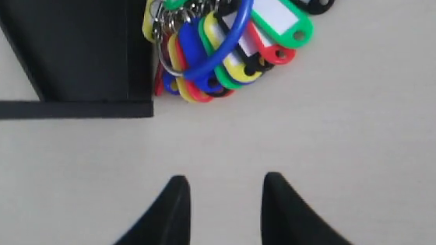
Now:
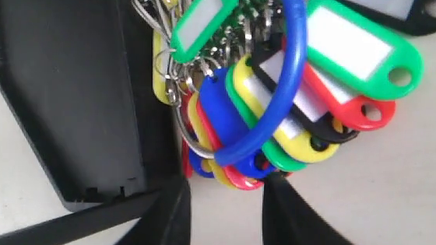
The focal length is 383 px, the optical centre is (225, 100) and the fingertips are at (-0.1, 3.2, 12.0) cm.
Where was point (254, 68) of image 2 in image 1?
[218, 19]
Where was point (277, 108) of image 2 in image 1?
[228, 43]
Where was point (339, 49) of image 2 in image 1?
[269, 14]
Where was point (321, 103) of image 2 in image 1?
[254, 45]
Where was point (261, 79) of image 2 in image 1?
[221, 26]
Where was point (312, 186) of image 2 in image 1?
[242, 101]
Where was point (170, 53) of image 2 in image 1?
[161, 2]
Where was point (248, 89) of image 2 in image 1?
[212, 32]
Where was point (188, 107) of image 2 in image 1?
[168, 42]
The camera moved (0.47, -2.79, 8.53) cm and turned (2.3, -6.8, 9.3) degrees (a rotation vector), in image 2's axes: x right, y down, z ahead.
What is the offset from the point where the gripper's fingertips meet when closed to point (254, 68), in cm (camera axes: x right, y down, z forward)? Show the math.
Same point in image 1: (218, 19)
Lens distortion: small
With the camera's turn undone = (218, 19) rotated by (-2.3, 6.8, -9.3) degrees = (252, 33)
Parallax in y = 33 - 68 = -35 px
Pixels from centre = 33 - 100 = -67 px
Depth = (focal length · move down - pixels from centre · move ahead) / parallax = (383 · (-2.79) - (-67) · 8.53) / (-35) = (-1068.57 - (-571.51)) / (-35) = -497.06 / (-35) = 14.2 cm
Right of the camera = (x - centre x) · depth / focal length = (254 - 225) · 14.2 / 383 = 1.1 cm
Down from the camera = (y - centre y) · depth / focal length = (68 - 100) · 14.2 / 383 = -1.2 cm
From the fingertips = (right, down, depth) - fingertips = (1.1, -1.2, 14.2) - (-0.1, 3.2, 12.0) = (1.2, -4.4, 2.2) cm
If I closed now, would that point be between the fingertips? no
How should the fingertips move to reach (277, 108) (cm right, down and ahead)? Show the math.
Same point in image 1: (228, 43)
Lens distortion: small
With the camera's turn undone = (228, 43) rotated by (-2.3, 6.8, -9.3) degrees = (265, 55)
Parallax in y = 55 - 108 = -53 px
Pixels from centre = 55 - 100 = -45 px
Depth = (focal length · move down - pixels from centre · move ahead) / parallax = (383 · (-2.79) - (-45) · 8.53) / (-53) = (-1068.57 - (-383.85)) / (-53) = -684.72 / (-53) = 12.9 cm
Right of the camera = (x - centre x) · depth / focal length = (277 - 225) · 12.9 / 383 = 1.8 cm
Down from the camera = (y - centre y) · depth / focal length = (108 - 100) · 12.9 / 383 = 0.3 cm
From the fingertips = (right, down, depth) - fingertips = (1.8, 0.3, 12.9) - (-0.1, 3.2, 12.0) = (1.9, -2.9, 0.9) cm
If I closed now, would that point be between the fingertips? no
